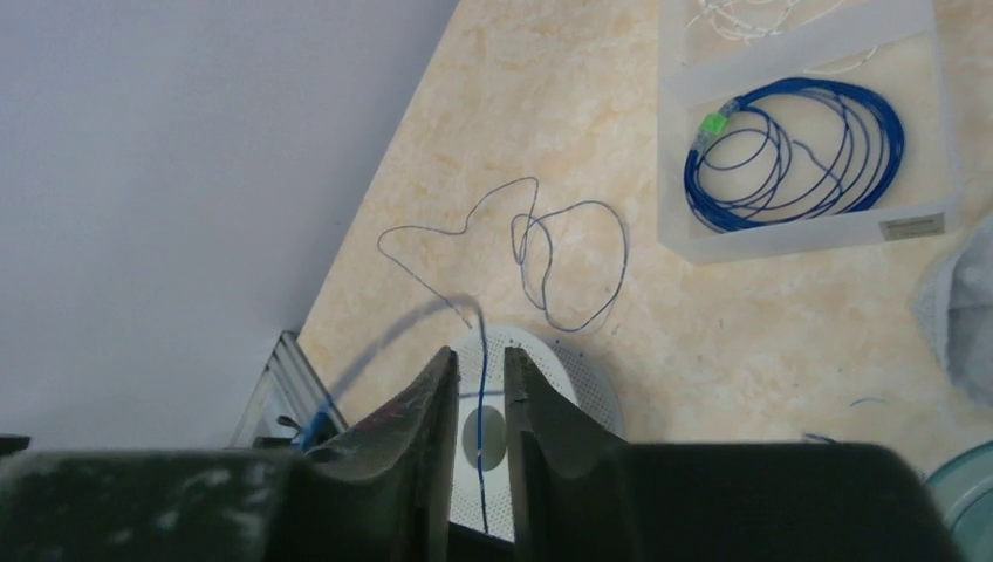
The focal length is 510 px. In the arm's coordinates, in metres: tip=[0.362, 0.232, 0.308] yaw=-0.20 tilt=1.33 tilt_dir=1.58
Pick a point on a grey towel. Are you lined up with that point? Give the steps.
Grey towel: at (953, 307)
Spot straight below the gripper: (758, 431)
Offset right in the image ≈ 0.122 m
Offset up in the image ≈ 0.058 m
Image right, in the arm's axes = (cos(yaw), sin(yaw)) = (cos(-0.20), sin(-0.20)) = (0.980, -0.199)
Image up, in the arm's axes = (-sin(yaw), cos(yaw)) = (0.199, 0.980)
Move = offset right * image right + offset up * image up = 0.122 * (0.980, -0.199) + 0.058 * (0.199, 0.980) = (0.131, 0.033) m
Goal = tip + move = (0.362, 0.232) + (0.131, 0.033) = (0.493, 0.265) m
Distance to move = sqrt(0.131^2 + 0.033^2) = 0.135 m
Lined up (within 0.02 m)? 0.135 >= 0.02, so no
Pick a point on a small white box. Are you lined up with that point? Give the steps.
Small white box: at (915, 211)
Spot straight below the gripper: (758, 431)
Offset right in the image ≈ 0.118 m
Offset up in the image ≈ 0.110 m
Image right, in the arm's axes = (cos(yaw), sin(yaw)) = (cos(-0.20), sin(-0.20)) = (0.980, -0.199)
Image up, in the arm's axes = (-sin(yaw), cos(yaw)) = (0.199, 0.980)
Move = offset right * image right + offset up * image up = 0.118 * (0.980, -0.199) + 0.110 * (0.199, 0.980) = (0.138, 0.084) m
Goal = tip + move = (0.362, 0.232) + (0.138, 0.084) = (0.500, 0.316) m
Distance to move = sqrt(0.138^2 + 0.084^2) = 0.162 m
Lined up (within 0.02 m)? 0.162 >= 0.02, so no
